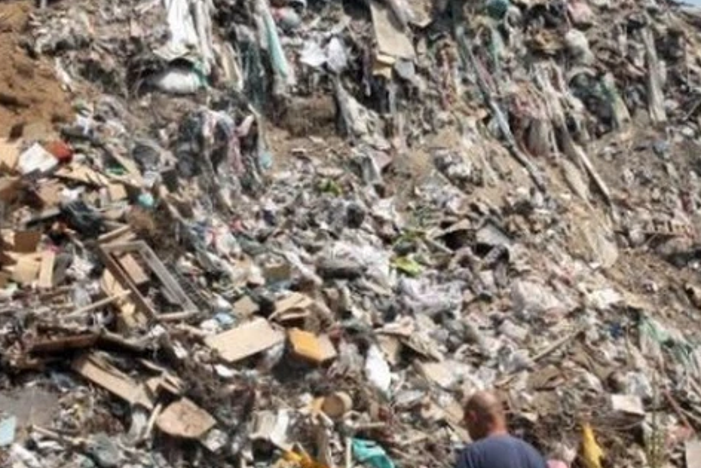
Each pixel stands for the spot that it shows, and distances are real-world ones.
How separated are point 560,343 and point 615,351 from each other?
666 mm

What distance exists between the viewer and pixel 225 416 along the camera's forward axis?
9.28 meters

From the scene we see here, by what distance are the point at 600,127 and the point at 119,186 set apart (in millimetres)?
7116

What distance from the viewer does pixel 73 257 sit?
9.95 metres

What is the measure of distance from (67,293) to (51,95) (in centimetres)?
288

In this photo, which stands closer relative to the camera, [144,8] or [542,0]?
[144,8]

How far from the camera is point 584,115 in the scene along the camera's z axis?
51.4 feet

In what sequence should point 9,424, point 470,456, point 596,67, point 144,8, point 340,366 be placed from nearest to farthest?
point 470,456
point 9,424
point 340,366
point 144,8
point 596,67

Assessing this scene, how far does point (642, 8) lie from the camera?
682 inches

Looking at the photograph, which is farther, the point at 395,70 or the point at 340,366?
the point at 395,70

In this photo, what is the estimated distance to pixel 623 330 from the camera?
495 inches

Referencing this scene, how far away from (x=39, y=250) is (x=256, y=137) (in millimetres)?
3255

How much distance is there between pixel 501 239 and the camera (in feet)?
42.5

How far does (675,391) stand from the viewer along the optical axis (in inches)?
479

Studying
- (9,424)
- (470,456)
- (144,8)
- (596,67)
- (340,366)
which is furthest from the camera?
(596,67)

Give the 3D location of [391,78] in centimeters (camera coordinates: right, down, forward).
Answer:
(45, -171, 1411)

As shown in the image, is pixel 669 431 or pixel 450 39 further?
pixel 450 39

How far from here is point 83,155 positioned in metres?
11.2

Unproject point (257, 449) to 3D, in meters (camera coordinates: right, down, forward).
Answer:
(-0.67, 1.56, 9.25)

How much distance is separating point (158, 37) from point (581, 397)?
5.39m

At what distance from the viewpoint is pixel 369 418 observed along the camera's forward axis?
10.1 meters

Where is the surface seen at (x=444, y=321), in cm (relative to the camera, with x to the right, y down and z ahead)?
(86, 80, 1168)

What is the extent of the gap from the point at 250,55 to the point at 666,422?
18.0 feet
